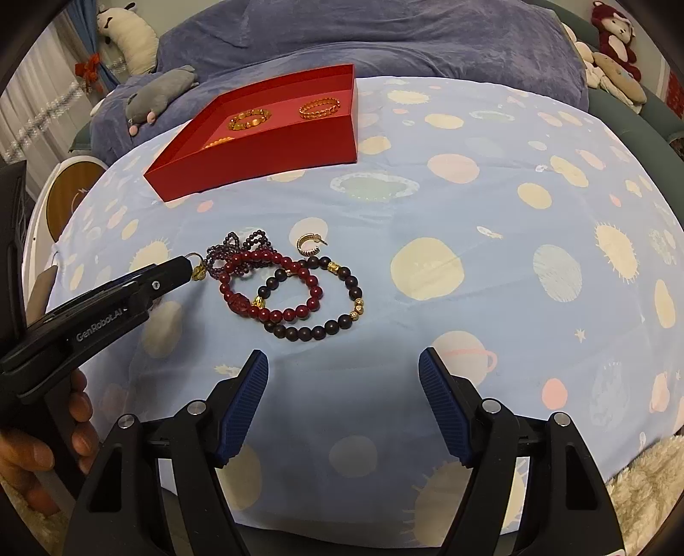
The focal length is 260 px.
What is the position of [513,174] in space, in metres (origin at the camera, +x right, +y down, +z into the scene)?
(0.159, -0.106, 0.194)

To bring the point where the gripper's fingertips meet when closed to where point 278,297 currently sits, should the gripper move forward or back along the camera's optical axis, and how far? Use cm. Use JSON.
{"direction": "forward", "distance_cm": 3.9}

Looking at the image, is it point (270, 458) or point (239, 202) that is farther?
point (239, 202)

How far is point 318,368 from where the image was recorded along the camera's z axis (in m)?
0.141

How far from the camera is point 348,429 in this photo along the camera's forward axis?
122mm

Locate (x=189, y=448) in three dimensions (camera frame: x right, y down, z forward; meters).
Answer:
(-0.043, 0.045, 0.054)

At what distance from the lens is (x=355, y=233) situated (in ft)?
0.603

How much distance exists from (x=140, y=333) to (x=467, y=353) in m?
0.242

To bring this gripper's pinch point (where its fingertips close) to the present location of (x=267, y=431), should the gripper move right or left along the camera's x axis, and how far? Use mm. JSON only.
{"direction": "left", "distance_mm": 43}

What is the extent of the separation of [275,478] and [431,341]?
0.115 metres

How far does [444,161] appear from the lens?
212 mm

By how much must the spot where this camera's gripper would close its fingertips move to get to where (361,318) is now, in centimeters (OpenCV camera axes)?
(0.9, -1.9, 2.3)

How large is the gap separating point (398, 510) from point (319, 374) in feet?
0.287

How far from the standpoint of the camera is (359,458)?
0.373ft

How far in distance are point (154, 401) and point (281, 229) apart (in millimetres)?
163

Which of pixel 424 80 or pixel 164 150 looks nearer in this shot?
pixel 164 150

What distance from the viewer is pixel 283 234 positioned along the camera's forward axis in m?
0.195

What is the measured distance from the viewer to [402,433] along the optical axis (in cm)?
11.7

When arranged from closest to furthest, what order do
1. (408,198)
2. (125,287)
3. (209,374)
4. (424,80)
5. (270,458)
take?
1. (125,287)
2. (270,458)
3. (209,374)
4. (408,198)
5. (424,80)

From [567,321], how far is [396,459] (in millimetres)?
134

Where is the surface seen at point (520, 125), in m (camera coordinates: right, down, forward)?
(0.232, -0.213, 0.241)

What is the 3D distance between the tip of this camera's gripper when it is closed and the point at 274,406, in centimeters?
4.9

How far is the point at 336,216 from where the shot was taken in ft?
0.641

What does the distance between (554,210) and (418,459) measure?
0.716ft

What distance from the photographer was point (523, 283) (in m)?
0.143

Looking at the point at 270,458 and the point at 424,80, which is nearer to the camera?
the point at 270,458

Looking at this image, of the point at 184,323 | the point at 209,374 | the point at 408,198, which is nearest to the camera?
the point at 209,374
